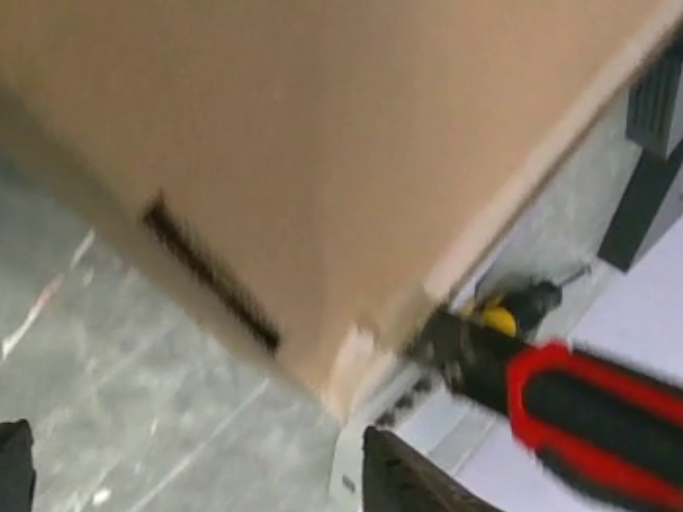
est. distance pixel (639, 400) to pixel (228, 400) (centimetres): 14.6
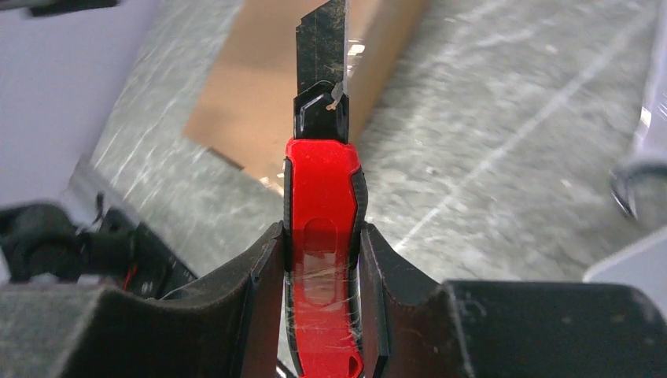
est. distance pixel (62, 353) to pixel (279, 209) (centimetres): 34.1
